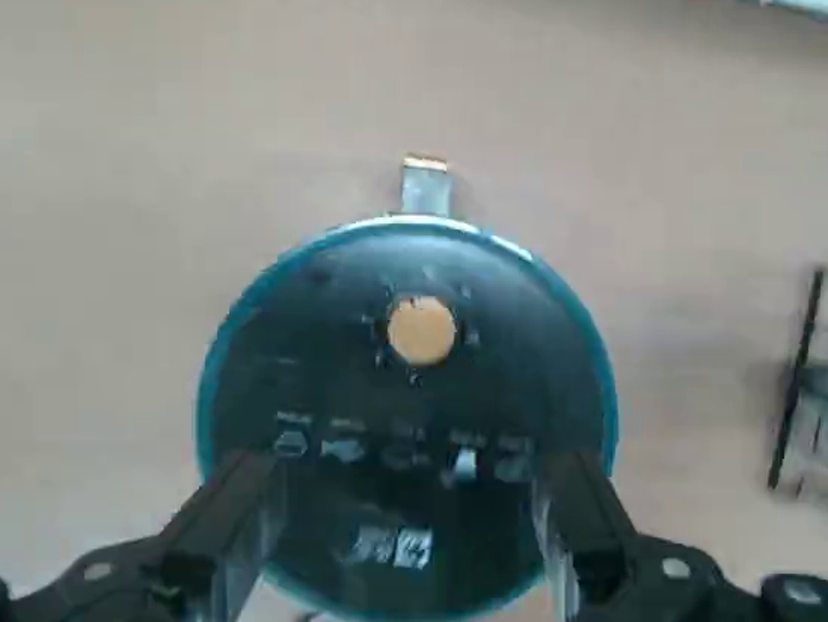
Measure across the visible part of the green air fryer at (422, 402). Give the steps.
Physical span: about 19.4 cm
Edges: (277, 548), (554, 271)
Span in pixels = sqrt((554 - 277)^2 + (548 - 271)^2) = 392 px
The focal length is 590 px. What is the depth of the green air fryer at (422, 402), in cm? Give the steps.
Depth = focal length * physical span / span in pixels = 590 * 19.4 / 392 = 29.2 cm
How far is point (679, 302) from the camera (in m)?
0.56
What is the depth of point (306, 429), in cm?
28.5
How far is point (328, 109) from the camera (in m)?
0.53
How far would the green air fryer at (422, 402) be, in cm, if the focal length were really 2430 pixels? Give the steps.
Depth = focal length * physical span / span in pixels = 2430 * 19.4 / 392 = 120.3 cm
